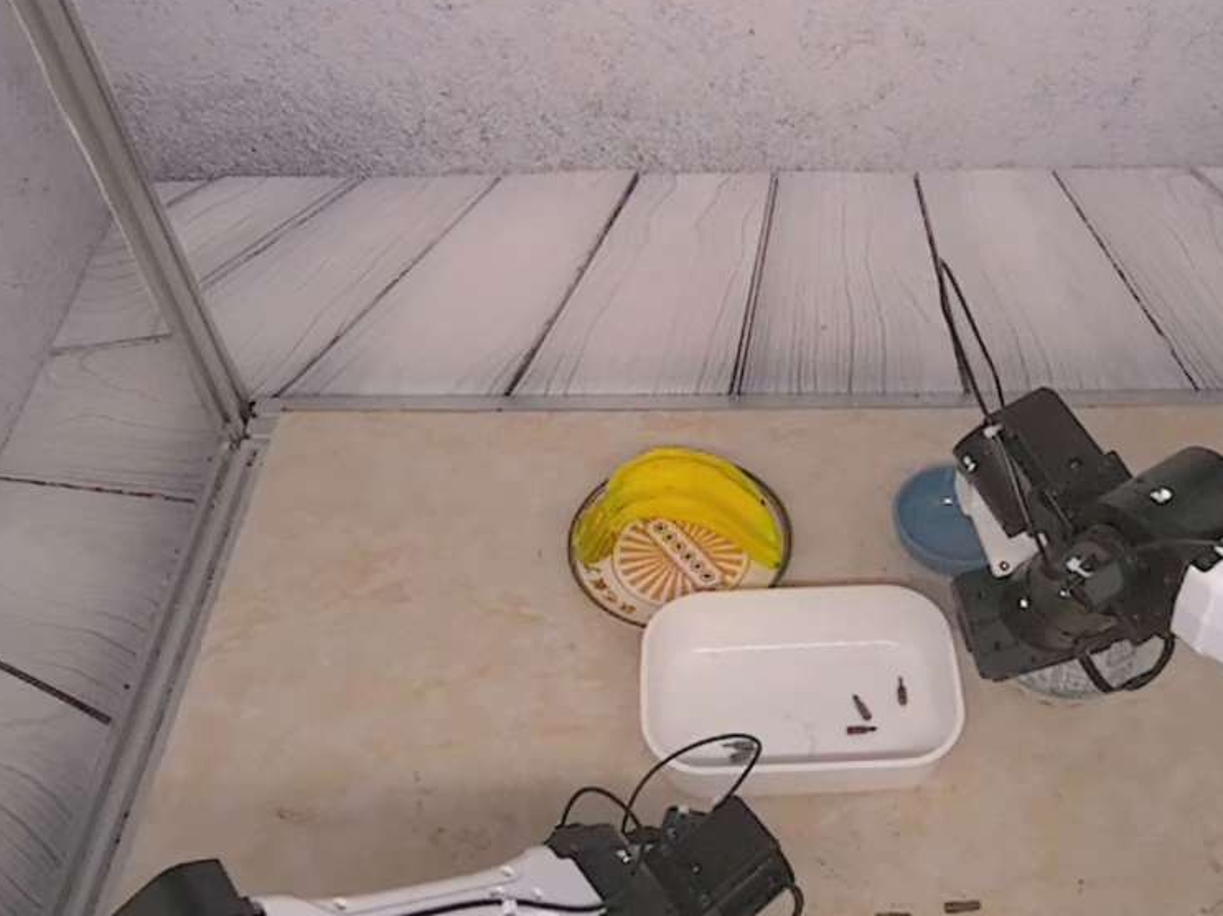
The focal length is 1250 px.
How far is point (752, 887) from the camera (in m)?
0.707
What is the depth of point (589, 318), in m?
1.193
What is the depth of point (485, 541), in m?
1.126
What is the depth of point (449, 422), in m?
1.238
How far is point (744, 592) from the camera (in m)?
1.084
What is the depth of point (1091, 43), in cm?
99.3
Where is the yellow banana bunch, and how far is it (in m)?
(665, 483), 1.093 m
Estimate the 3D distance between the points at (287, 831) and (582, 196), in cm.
57.8
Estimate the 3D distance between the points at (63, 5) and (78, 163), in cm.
13.1
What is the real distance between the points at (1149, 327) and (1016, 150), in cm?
25.5
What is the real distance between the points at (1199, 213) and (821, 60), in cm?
37.4
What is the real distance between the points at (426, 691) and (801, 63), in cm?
59.7
